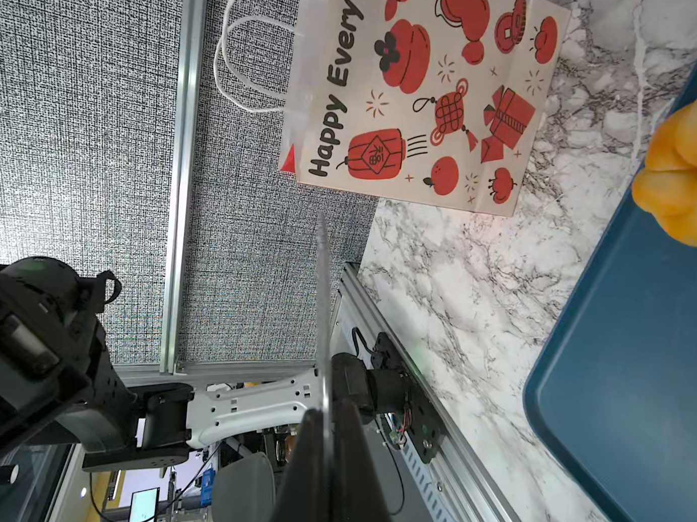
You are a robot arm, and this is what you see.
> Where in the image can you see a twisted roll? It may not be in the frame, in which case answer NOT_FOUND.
NOT_FOUND
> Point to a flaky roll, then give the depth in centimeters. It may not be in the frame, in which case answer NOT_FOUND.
NOT_FOUND
> Where in the image do you see the paper bag, and how far from the camera (in centimeters)? It may not be in the frame, in which case answer NOT_FOUND.
(420, 81), 31 cm
